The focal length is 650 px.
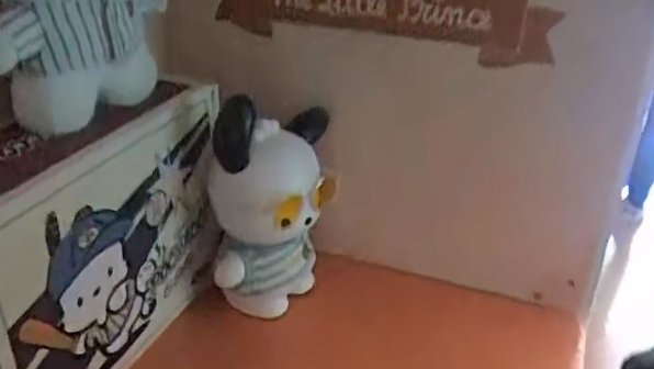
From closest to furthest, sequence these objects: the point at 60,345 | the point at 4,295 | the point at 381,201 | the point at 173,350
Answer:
the point at 60,345, the point at 4,295, the point at 173,350, the point at 381,201

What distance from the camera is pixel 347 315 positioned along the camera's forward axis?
24.83 inches

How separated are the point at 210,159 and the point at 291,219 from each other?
3.14 inches

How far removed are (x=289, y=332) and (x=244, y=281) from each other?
0.254ft

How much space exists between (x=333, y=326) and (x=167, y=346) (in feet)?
0.519

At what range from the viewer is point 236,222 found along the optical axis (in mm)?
525

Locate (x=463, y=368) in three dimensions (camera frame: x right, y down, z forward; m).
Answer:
(0.141, 0.190, 0.672)

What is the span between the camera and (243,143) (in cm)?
48.8

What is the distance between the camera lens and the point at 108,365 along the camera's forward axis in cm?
48.2

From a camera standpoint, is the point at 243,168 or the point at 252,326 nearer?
the point at 243,168

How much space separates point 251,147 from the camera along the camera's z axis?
494 millimetres

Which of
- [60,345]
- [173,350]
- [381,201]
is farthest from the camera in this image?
[381,201]

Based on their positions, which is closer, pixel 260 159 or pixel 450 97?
pixel 260 159

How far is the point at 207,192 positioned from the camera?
536mm

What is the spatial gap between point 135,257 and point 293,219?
125mm

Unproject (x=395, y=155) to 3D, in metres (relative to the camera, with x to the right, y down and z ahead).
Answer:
(0.060, -0.025, 0.567)

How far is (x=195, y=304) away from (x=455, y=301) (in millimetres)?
262

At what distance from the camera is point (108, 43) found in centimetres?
44.8

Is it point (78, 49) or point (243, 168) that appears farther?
point (243, 168)

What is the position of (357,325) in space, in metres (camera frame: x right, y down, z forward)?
(0.030, 0.138, 0.636)

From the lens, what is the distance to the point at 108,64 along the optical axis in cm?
46.0

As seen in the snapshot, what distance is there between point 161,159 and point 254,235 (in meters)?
0.094

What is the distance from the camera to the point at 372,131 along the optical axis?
1.694ft
